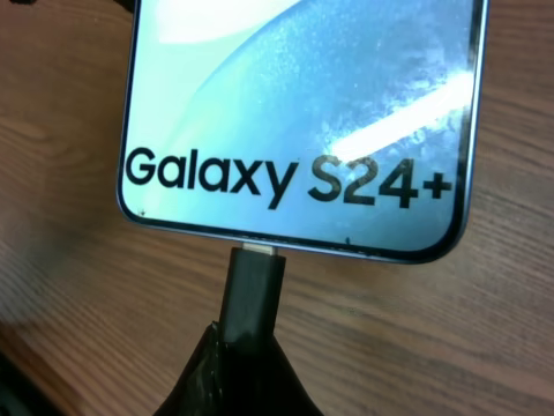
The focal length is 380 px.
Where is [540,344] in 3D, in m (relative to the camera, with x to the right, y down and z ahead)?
(0.149, 0.078, 0.223)

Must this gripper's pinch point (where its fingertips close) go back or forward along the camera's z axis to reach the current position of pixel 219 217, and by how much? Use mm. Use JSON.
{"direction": "back", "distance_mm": 17}

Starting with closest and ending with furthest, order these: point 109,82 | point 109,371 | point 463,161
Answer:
point 463,161 → point 109,371 → point 109,82

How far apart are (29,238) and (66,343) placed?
117mm

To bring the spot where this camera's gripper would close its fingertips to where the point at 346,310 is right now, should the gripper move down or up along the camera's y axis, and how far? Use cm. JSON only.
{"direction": "down", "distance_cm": 3.4}

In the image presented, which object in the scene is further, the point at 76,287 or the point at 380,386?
the point at 76,287

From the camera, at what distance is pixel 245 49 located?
0.252 feet

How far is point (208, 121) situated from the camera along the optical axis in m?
0.078

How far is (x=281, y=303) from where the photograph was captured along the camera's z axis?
27.0 cm

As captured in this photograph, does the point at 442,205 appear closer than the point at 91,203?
Yes

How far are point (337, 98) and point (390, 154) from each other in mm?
15

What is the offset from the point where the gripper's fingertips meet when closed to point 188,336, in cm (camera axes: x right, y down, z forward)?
(-6.1, 6.5, 18.9)

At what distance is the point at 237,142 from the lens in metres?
0.077

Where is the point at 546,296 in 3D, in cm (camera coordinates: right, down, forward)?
(15.5, 5.1, 22.8)

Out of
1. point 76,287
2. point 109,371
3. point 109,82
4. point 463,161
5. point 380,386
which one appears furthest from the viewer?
point 109,82

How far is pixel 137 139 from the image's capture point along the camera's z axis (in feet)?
0.270

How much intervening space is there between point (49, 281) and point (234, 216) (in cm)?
33.9

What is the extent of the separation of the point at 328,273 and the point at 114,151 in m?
0.231

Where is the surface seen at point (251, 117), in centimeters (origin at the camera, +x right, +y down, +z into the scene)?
(-0.5, -1.9, 7.6)

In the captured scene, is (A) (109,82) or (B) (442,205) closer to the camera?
(B) (442,205)

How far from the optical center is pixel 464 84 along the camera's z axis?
0.069 metres

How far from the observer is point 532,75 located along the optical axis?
25.8 centimetres

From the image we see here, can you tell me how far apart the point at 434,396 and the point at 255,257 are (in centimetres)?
20.9

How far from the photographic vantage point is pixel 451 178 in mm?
69

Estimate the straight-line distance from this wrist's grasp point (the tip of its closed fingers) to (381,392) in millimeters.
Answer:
181

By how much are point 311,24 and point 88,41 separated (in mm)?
419

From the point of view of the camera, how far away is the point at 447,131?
0.069 metres
